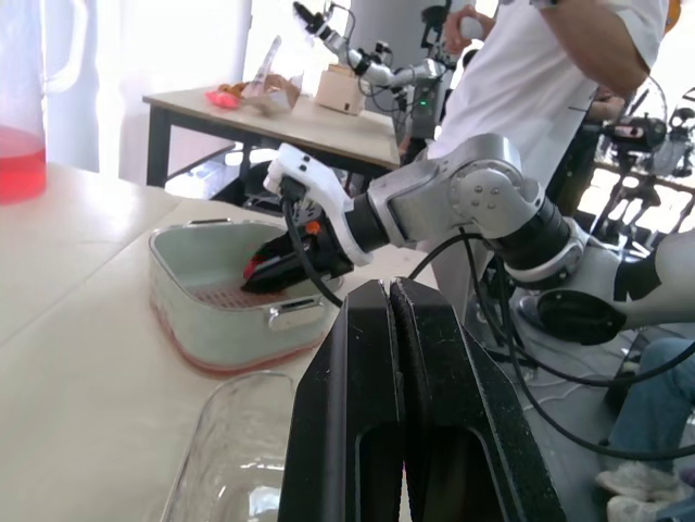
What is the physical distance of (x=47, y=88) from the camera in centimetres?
53.9

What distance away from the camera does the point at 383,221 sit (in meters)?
0.334

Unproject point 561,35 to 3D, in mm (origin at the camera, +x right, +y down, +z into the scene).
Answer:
(340, -364, 683)

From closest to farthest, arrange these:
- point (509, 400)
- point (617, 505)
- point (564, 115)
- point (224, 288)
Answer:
point (509, 400)
point (224, 288)
point (564, 115)
point (617, 505)

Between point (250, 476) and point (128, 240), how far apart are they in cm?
34.8

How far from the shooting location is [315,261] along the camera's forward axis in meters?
0.352

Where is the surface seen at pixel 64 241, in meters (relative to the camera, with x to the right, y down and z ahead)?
(-0.320, -0.022, 0.474)

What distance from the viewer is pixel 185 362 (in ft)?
1.150

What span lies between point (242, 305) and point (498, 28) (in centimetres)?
83.7

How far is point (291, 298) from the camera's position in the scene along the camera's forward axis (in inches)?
16.36

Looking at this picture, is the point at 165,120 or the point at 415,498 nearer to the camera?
the point at 415,498

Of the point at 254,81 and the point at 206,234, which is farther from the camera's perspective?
the point at 254,81

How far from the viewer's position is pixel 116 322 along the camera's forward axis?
1.238 feet

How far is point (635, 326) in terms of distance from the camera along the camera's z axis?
1.110 ft

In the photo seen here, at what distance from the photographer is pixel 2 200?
1.657ft

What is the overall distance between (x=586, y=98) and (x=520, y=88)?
139mm

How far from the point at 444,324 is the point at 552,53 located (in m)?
0.973

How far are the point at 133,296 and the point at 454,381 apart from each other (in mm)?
419

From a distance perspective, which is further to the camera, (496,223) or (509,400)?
(496,223)

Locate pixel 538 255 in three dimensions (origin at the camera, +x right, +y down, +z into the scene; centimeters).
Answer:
(14.5, -0.5, 33.1)

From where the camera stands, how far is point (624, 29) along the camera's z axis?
65.1 centimetres

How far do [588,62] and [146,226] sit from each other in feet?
2.384

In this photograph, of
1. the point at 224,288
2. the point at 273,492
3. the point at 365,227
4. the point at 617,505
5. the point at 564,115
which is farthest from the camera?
the point at 617,505
